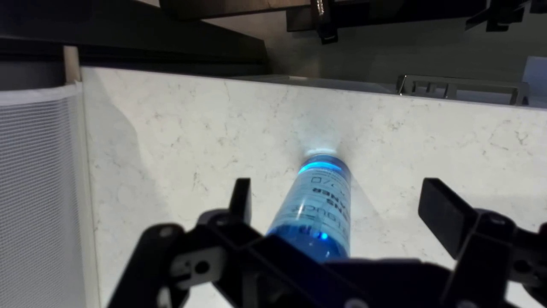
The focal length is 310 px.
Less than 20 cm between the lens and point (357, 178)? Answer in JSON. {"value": false}
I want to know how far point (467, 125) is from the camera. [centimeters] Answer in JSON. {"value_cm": 25.5}
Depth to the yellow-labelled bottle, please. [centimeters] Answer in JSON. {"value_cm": null}
